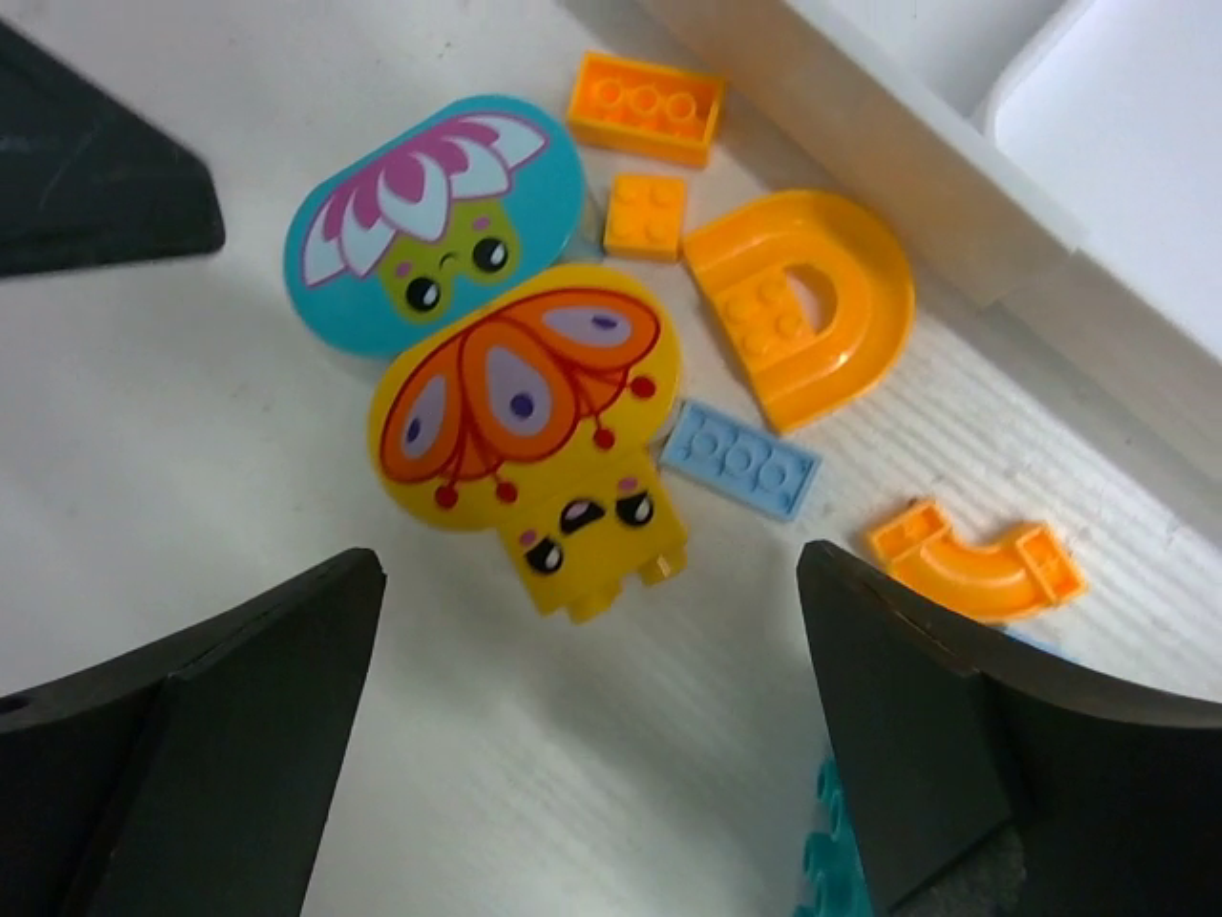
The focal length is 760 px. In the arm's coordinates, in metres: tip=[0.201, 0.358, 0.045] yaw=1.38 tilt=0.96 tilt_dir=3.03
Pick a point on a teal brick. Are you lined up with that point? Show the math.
Teal brick: at (841, 870)
Going straight down, the gripper lands at: (588, 561)
Gap right in the picture ≈ 0.049 m
Gap up in the picture ≈ -0.064 m
Picture right, in the arm's axes = (cos(yaw), sin(yaw)) = (cos(1.38), sin(1.38)) = (0.190, 0.982)
Picture up, in the arm's axes = (-sin(yaw), cos(yaw)) = (-0.982, 0.190)
Move = gap right × picture right + gap up × picture up = 0.049 × (0.190, 0.982) + (-0.064) × (-0.982, 0.190) = (0.072, 0.036) m
New position = tip + move = (0.201, 0.358) + (0.072, 0.036) = (0.273, 0.394) m
Distance to move = √(0.072² + 0.036²) = 0.080 m
Lined up (within 0.02 m)? 0.080 ≥ 0.02, so no
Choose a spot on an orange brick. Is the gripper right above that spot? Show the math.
Orange brick: at (646, 106)
Going straight down, the gripper lands at: (588, 561)
Gap right in the picture ≈ 0.013 m
Gap up in the picture ≈ 0.098 m
Picture right, in the arm's axes = (cos(yaw), sin(yaw)) = (cos(1.38), sin(1.38)) = (0.190, 0.982)
Picture up, in the arm's axes = (-sin(yaw), cos(yaw)) = (-0.982, 0.190)
Move = gap right × picture right + gap up × picture up = 0.013 × (0.190, 0.982) + 0.098 × (-0.982, 0.190) = (-0.094, 0.031) m
New position = tip + move = (0.201, 0.358) + (-0.094, 0.031) = (0.107, 0.389) m
Distance to move = √((-0.094)² + 0.031²) = 0.099 m
Lined up (within 0.02 m)? 0.099 ≥ 0.02, so no
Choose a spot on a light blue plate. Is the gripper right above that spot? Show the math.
Light blue plate: at (741, 461)
Going straight down, the gripper lands at: (588, 561)
Gap right in the picture ≈ 0.032 m
Gap up in the picture ≈ 0.021 m
Picture right, in the arm's axes = (cos(yaw), sin(yaw)) = (cos(1.38), sin(1.38)) = (0.190, 0.982)
Picture up, in the arm's axes = (-sin(yaw), cos(yaw)) = (-0.982, 0.190)
Move = gap right × picture right + gap up × picture up = 0.032 × (0.190, 0.982) + 0.021 × (-0.982, 0.190) = (-0.015, 0.035) m
New position = tip + move = (0.201, 0.358) + (-0.015, 0.035) = (0.186, 0.393) m
Distance to move = √((-0.015)² + 0.035²) = 0.038 m
Lined up (within 0.02 m)? 0.038 ≥ 0.02, so no
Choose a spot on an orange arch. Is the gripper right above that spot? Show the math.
Orange arch: at (802, 306)
Going straight down, the gripper lands at: (588, 561)
Gap right in the picture ≈ 0.045 m
Gap up in the picture ≈ 0.053 m
Picture right, in the arm's axes = (cos(yaw), sin(yaw)) = (cos(1.38), sin(1.38)) = (0.190, 0.982)
Picture up, in the arm's axes = (-sin(yaw), cos(yaw)) = (-0.982, 0.190)
Move = gap right × picture right + gap up × picture up = 0.045 × (0.190, 0.982) + 0.053 × (-0.982, 0.190) = (-0.043, 0.054) m
New position = tip + move = (0.201, 0.358) + (-0.043, 0.054) = (0.158, 0.412) m
Distance to move = √((-0.043)² + 0.054²) = 0.069 m
Lined up (within 0.02 m)? 0.069 ≥ 0.02, so no
